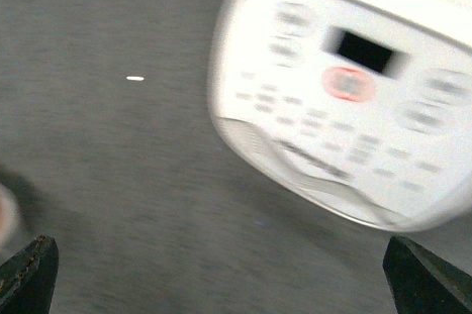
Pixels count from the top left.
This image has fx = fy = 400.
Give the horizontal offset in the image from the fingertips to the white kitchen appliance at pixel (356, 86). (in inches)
right 2.9 in
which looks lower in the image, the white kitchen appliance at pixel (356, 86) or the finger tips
the finger tips
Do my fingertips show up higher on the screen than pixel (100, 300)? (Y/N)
Y
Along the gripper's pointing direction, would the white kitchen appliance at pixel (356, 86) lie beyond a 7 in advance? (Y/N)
N
